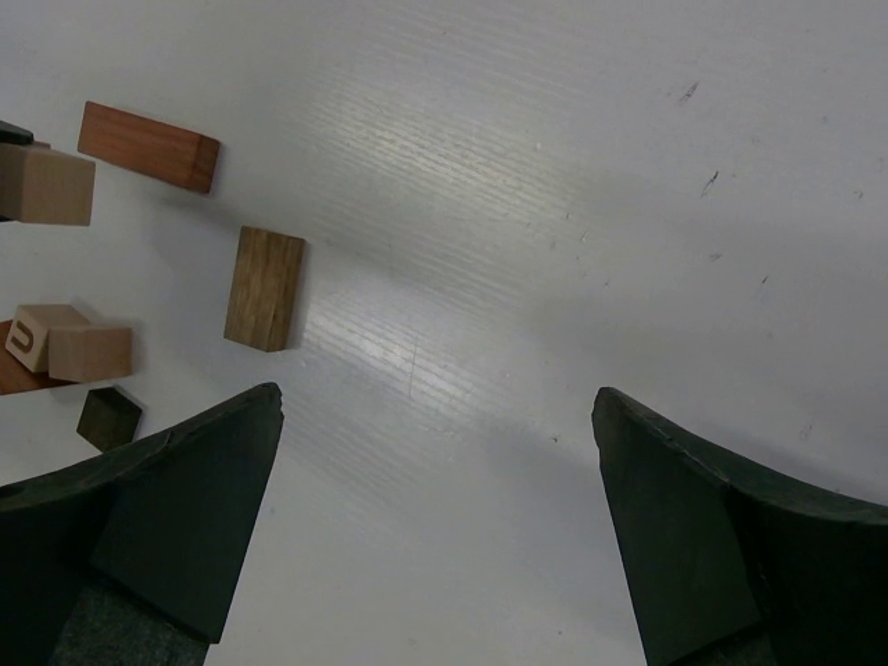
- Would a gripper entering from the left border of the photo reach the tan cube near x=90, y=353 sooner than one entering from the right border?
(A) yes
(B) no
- A
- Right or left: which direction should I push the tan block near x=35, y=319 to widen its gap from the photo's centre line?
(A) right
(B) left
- B
